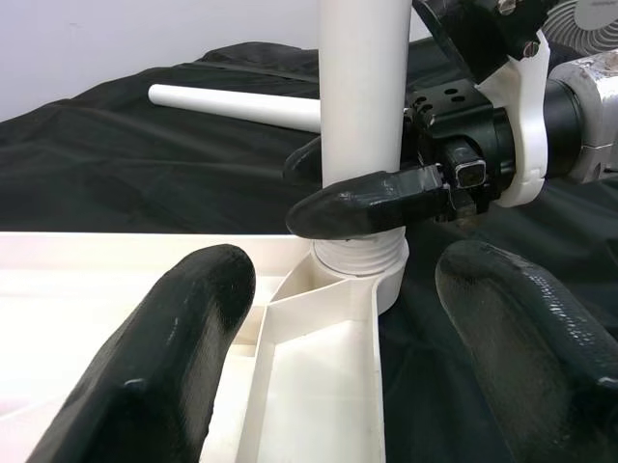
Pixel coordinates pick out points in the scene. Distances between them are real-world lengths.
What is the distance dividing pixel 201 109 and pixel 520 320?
19.18 inches

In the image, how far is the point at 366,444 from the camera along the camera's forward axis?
171 mm

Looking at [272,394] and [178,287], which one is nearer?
[178,287]

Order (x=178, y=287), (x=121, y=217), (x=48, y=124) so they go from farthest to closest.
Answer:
(x=48, y=124) → (x=121, y=217) → (x=178, y=287)

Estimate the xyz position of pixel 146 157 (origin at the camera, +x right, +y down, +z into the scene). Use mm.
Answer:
(-183, -79, 432)

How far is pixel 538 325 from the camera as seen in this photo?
6.4cm

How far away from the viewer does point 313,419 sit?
7.27 inches

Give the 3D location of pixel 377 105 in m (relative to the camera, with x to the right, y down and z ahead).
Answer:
(0.026, -0.051, 0.162)

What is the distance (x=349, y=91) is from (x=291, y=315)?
0.119 m

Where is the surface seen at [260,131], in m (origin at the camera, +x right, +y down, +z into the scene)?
(-0.060, -0.112, 0.450)

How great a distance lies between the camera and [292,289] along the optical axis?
226 mm

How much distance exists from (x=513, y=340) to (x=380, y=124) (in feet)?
0.379

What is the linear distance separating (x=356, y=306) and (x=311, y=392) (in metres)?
0.051

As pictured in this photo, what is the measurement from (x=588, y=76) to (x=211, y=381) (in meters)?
0.194

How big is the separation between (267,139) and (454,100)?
0.283 metres

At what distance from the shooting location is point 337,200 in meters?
0.168

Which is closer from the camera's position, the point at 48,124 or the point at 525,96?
the point at 525,96

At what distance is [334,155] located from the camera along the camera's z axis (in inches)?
7.03

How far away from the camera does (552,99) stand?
0.175 metres

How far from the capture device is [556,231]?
288mm

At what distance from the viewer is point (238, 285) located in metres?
0.092

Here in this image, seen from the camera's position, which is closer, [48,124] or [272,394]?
[272,394]

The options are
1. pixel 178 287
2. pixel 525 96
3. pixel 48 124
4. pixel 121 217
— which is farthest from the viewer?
pixel 48 124
